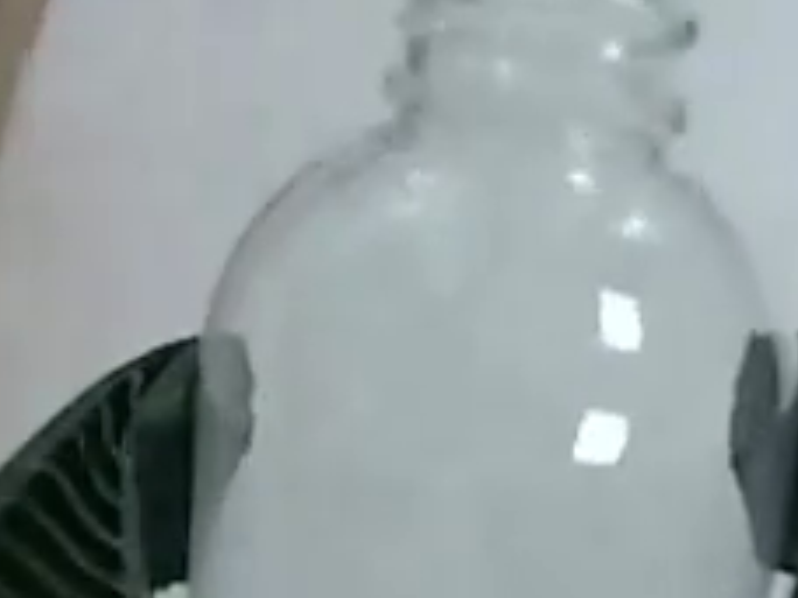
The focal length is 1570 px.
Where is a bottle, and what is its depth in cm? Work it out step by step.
Location: (495, 358)
Endpoints: (196, 480), (759, 514)
Apparent span = √((759 - 196)² + (514 - 480)²) = 564 px
Real span ≈ 4.4 cm
Depth = focal length · real span / apparent span = 1570 · 4.4 / 564 = 12.2 cm
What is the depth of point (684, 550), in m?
0.120
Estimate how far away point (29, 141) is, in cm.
30.2
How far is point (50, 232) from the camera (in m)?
0.297
